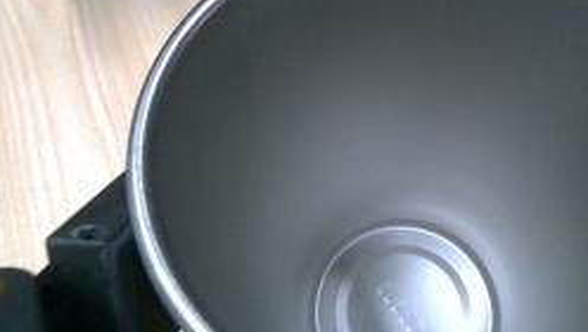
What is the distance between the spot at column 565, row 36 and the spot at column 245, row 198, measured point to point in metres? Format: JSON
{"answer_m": 0.064}

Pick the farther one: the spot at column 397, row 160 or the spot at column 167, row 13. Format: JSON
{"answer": "spot at column 167, row 13"}

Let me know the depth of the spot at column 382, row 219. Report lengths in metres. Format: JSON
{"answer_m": 0.131}

